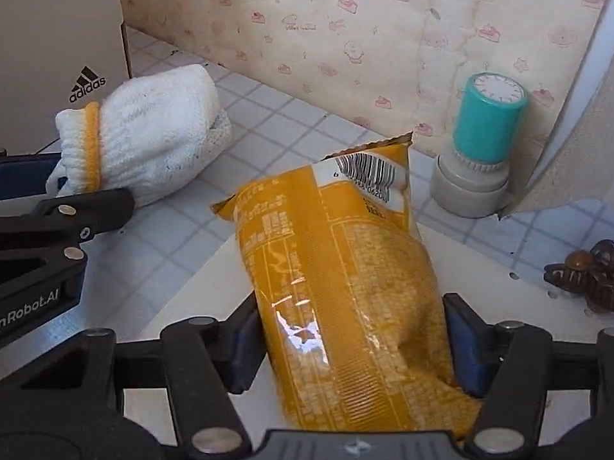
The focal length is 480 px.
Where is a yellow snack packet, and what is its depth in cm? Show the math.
Location: (335, 256)
Opposite edges: (263, 328), (437, 284)
Apparent span = sqrt((437 - 263)^2 + (328 - 284)^2) = 179 px
True span: about 4.8 cm
Distance from the camera = focal length * true span / apparent span = 480 * 4.8 / 179 = 12.9 cm
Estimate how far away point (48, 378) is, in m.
0.067
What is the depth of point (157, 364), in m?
0.083
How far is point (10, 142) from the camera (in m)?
0.204
